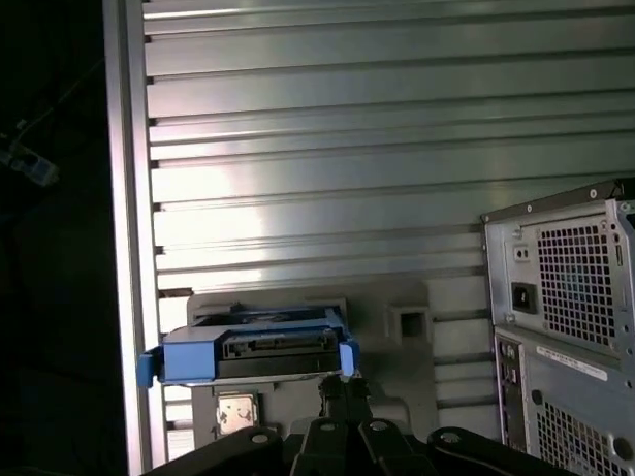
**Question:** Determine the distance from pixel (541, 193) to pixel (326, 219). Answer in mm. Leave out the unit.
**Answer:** 203

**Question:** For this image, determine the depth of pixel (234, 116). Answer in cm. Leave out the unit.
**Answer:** 38.0

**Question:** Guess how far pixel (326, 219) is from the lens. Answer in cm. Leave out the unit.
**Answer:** 37.7

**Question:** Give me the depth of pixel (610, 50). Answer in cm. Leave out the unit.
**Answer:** 38.7

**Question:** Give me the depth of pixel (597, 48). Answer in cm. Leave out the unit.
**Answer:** 38.7

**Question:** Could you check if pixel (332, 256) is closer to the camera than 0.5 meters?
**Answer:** yes

